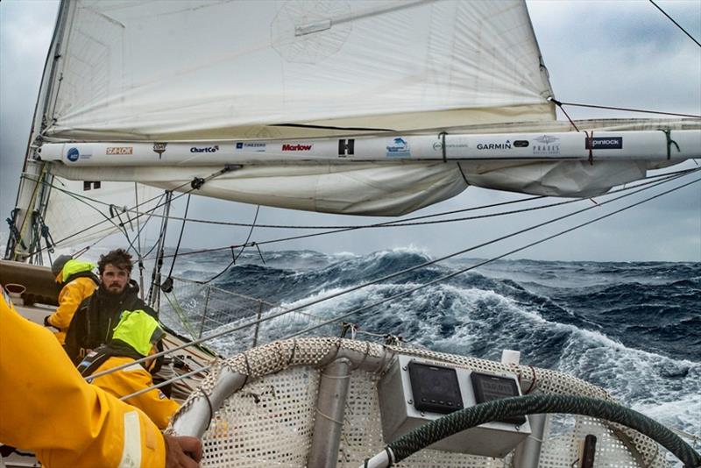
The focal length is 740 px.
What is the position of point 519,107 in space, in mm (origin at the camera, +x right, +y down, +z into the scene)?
(1160, -870, 5082)

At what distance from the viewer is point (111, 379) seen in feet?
10.7

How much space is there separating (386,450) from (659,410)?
24.4 ft

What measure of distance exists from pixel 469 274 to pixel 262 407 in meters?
14.8

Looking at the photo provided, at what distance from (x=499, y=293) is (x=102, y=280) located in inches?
441

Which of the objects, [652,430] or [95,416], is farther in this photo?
[652,430]

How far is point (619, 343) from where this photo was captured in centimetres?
1070

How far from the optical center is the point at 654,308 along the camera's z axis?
1362cm

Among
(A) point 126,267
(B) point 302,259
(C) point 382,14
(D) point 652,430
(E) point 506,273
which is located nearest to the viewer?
(D) point 652,430

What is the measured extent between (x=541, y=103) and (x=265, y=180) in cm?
205

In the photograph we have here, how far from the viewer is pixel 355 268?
63.9ft

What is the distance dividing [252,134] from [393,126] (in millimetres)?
1110

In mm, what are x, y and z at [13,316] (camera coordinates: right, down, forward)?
(-587, 144, 1289)

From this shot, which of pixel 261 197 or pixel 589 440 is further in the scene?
pixel 261 197

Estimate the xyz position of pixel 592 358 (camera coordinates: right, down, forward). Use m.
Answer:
(3.30, 1.69, 10.08)

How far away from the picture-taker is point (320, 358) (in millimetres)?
2486

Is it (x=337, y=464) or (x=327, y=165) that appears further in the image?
(x=327, y=165)

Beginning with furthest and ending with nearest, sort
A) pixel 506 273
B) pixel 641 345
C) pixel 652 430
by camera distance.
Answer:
pixel 506 273
pixel 641 345
pixel 652 430

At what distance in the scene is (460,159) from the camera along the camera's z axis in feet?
16.4

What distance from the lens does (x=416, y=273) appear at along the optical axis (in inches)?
725

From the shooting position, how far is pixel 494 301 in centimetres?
1341

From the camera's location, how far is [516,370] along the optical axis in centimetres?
270

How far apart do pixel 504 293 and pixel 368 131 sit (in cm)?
1017
